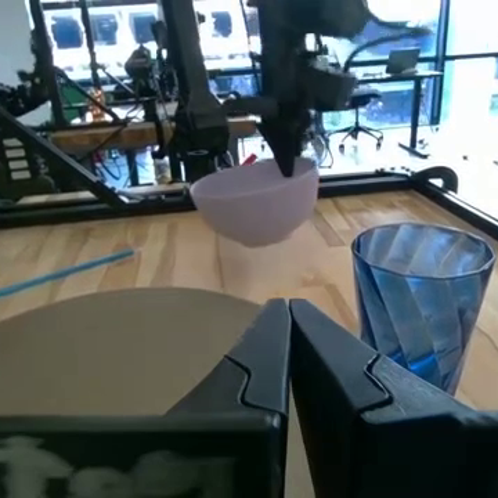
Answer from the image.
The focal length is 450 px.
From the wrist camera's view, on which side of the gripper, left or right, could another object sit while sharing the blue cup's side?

right

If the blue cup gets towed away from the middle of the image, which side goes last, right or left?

left

